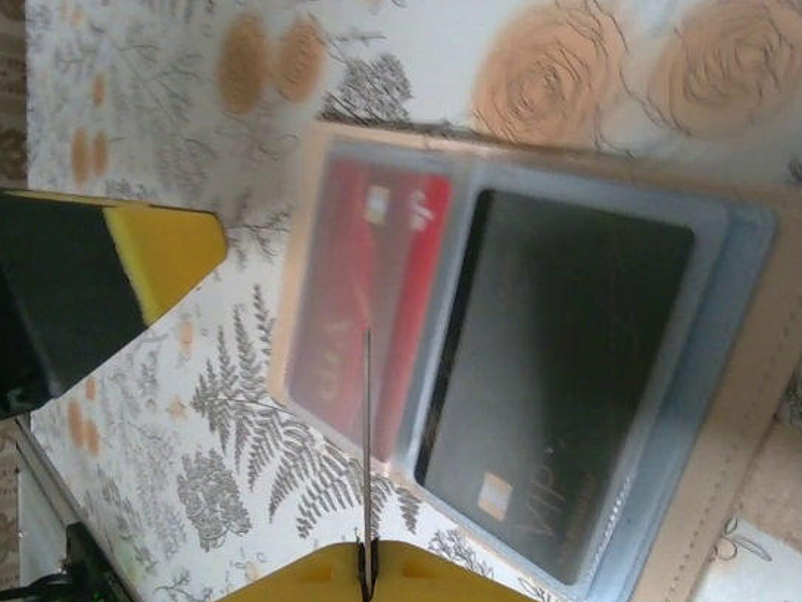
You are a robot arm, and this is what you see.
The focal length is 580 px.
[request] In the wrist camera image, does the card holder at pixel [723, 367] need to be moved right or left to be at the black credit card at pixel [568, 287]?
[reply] left
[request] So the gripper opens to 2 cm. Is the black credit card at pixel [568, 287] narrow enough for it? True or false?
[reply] false
